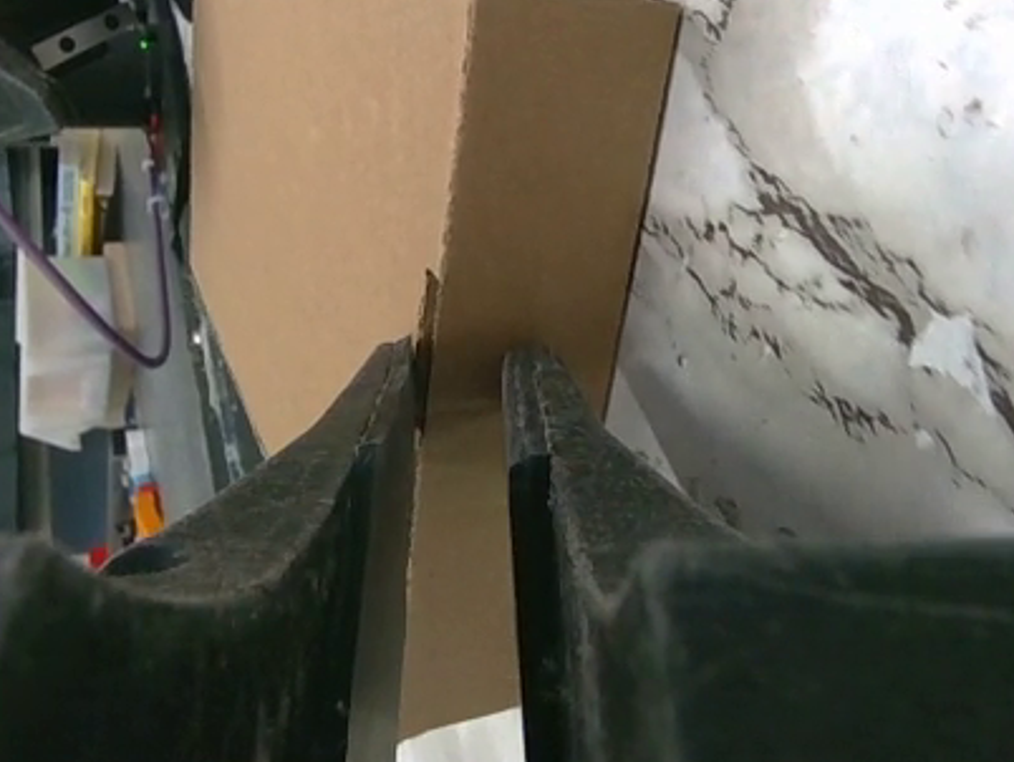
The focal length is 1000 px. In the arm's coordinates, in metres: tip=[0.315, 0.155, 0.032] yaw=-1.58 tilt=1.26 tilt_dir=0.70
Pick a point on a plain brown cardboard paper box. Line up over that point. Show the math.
Plain brown cardboard paper box: pixel (432, 97)
Spot straight below the gripper: (466, 361)
Offset right in the image ~ 0.007 m (measured parallel to the ground, though from here the point appears left of the landing spot)
Offset up in the image ~ 0.038 m
Image right, in the arm's axes = (cos(yaw), sin(yaw)) = (cos(-1.58), sin(-1.58)) = (-0.009, -1.000)
Image up, in the arm's axes = (-sin(yaw), cos(yaw)) = (1.000, -0.009)
Move = offset right * image right + offset up * image up = 0.007 * (-0.009, -1.000) + 0.038 * (1.000, -0.009) = (0.038, -0.007) m
Target = tip + move = (0.315, 0.155) + (0.038, -0.007) = (0.353, 0.148) m
Distance to move = sqrt(0.038**2 + (-0.007)**2) = 0.039 m
Already lined up (within 0.02 m)? 0.039 >= 0.02, so no
